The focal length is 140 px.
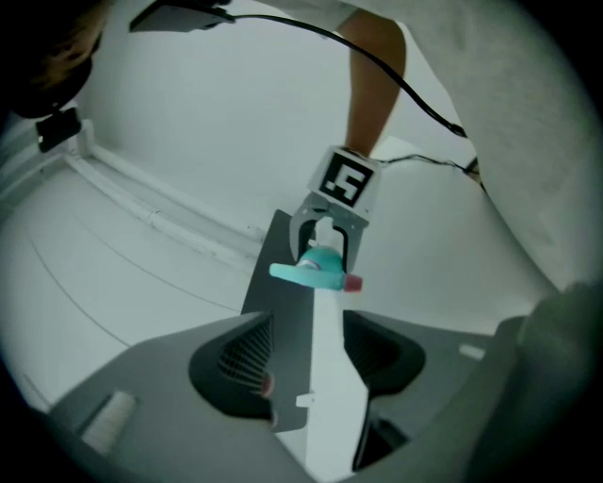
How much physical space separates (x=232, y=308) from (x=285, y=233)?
1.405ft

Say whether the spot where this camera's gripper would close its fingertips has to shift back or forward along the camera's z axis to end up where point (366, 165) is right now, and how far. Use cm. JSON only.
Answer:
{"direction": "forward", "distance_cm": 3.3}

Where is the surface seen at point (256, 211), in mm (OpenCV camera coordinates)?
(-275, -175, 824)

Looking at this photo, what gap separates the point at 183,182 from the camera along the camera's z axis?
2.261ft

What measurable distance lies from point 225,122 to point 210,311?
0.90 m

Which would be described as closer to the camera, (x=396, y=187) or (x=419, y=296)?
(x=419, y=296)

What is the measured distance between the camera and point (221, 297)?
58.1 cm

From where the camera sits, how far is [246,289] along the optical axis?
0.67 m

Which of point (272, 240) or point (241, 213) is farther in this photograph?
point (241, 213)

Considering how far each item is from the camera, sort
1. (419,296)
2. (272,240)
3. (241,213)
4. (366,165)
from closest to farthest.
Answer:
(366,165)
(419,296)
(272,240)
(241,213)

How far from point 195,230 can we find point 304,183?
626 millimetres

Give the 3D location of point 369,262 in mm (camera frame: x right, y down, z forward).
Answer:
(199, 65, 396)

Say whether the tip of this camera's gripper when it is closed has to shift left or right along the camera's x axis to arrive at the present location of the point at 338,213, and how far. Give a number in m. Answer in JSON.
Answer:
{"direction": "right", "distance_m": 0.047}

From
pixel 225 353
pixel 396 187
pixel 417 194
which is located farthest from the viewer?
pixel 396 187

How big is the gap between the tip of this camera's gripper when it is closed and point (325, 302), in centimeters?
40.4

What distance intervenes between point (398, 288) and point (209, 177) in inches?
38.43

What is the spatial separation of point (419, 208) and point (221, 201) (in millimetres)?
937

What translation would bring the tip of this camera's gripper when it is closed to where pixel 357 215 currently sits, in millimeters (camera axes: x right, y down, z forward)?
(75, -92, 96)

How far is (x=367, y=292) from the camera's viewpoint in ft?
1.16

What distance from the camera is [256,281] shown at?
432 mm

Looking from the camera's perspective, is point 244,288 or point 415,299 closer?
point 415,299

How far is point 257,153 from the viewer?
0.63 meters

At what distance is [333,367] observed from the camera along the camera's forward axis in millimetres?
314

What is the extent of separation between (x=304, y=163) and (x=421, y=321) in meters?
0.75

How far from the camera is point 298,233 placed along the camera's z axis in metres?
0.24

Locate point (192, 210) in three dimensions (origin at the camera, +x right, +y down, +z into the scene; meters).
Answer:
(-0.661, -0.181, 0.724)

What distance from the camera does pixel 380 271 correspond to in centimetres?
35.2
